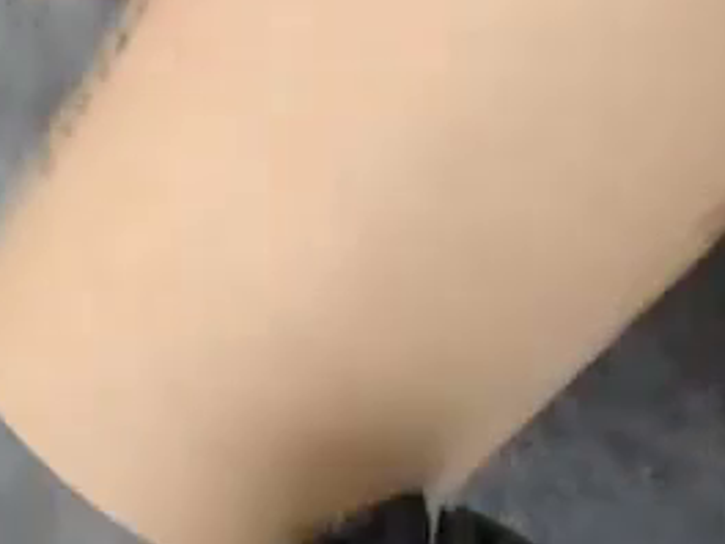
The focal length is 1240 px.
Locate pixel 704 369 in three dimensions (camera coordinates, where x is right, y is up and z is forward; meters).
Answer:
(0.045, -0.013, 0.162)

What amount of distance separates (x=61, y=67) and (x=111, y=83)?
0.038 meters

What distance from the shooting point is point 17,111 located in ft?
0.508

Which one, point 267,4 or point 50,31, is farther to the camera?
point 50,31

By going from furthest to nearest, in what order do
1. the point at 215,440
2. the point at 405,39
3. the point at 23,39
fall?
the point at 23,39 → the point at 215,440 → the point at 405,39

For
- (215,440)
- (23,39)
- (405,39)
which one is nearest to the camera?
(405,39)

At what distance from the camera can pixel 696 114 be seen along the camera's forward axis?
0.104 m

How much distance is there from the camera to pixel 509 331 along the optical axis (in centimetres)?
11.7

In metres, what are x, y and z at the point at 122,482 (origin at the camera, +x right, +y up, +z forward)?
(-0.024, -0.021, 0.125)

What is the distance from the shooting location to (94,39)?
0.510 ft

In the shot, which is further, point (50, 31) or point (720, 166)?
point (50, 31)

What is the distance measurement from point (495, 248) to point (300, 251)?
0.68 inches

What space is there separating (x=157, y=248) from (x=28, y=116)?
1.88 inches

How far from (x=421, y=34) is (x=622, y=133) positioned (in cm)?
1.9

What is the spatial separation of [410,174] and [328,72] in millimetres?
11

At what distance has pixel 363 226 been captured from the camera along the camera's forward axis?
4.30 inches

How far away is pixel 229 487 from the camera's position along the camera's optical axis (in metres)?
0.126

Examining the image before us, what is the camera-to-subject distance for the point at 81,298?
121mm

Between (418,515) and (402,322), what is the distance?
2.4 centimetres

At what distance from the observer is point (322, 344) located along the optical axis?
116 millimetres

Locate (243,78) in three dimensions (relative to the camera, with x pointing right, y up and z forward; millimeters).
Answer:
(-10, 16, 109)

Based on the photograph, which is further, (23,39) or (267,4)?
(23,39)

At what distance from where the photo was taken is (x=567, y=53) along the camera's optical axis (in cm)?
10.0
